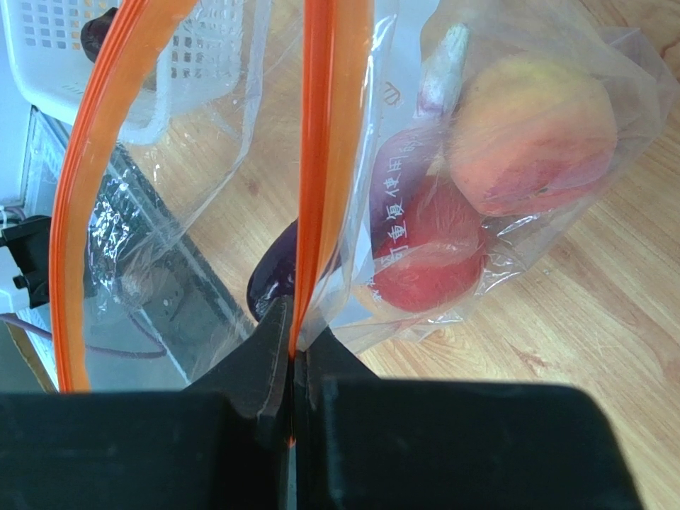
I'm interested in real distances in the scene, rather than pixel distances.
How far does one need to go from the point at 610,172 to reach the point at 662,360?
106mm

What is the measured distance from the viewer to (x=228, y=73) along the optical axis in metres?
0.369

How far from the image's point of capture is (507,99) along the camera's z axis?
23.3 cm

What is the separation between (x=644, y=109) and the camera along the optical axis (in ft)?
0.783

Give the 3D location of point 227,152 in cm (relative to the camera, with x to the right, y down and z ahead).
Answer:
(-10.6, -9.7, 42.1)

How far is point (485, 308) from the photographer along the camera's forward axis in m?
0.315

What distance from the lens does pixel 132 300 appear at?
0.579 meters

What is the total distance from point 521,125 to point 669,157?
0.076 m

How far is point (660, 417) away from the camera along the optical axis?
0.272 m

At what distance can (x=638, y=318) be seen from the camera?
0.266 m

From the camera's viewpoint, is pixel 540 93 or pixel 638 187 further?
pixel 638 187

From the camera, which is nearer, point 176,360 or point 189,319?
point 189,319

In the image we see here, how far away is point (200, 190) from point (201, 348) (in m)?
0.189

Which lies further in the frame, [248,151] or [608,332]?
[248,151]

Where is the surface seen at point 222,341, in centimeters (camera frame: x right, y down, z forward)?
(-13.1, 9.7, 49.9)

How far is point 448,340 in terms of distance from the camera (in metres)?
0.337

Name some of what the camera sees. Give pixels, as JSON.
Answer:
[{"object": "red apple", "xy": [426, 261]}]

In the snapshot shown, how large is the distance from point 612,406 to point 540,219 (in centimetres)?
11.9
